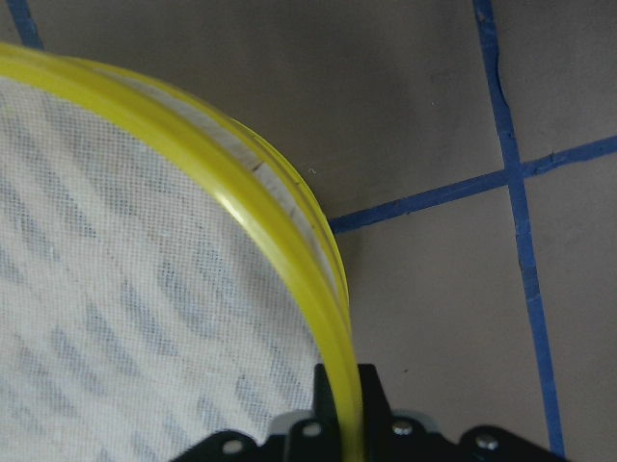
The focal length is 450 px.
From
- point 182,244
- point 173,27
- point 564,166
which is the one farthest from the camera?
point 564,166

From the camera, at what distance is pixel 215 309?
0.17 metres

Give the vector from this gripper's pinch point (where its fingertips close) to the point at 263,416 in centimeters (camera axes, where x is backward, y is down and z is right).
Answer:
(-2.0, 1.7, -3.1)

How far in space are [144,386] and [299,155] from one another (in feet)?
0.48

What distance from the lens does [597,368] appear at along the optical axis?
308mm

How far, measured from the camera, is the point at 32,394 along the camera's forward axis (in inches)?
7.34

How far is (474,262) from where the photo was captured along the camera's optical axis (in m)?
0.28

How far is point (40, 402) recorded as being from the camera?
18.7 cm

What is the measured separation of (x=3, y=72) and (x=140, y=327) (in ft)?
0.33

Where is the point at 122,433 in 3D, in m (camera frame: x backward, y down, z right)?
(-0.188, 0.085, -0.079)

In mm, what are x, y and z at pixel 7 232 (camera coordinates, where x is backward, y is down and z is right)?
(-163, 1, -110)

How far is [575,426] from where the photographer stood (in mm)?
318

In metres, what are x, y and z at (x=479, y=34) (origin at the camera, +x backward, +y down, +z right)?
(-0.252, -0.111, 0.095)

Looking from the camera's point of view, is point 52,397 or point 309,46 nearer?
point 52,397

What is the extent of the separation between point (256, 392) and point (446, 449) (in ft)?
0.29

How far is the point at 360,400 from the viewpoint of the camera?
0.13m

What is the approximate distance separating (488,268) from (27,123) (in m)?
0.26

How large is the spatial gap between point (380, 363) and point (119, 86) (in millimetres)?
237

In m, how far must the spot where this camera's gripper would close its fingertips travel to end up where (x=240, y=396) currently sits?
0.04

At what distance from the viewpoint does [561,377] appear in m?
0.31

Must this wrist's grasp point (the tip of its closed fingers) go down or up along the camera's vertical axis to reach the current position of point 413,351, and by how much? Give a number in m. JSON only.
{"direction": "down", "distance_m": 0.022}

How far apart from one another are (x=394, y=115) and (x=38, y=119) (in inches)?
7.11

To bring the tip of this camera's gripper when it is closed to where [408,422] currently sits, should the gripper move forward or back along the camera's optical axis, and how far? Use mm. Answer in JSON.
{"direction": "back", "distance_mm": 45}

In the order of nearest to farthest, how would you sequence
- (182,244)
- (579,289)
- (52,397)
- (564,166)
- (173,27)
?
(182,244) → (52,397) → (173,27) → (564,166) → (579,289)

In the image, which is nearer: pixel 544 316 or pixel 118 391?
pixel 118 391

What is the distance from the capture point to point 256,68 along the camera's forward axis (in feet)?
0.82
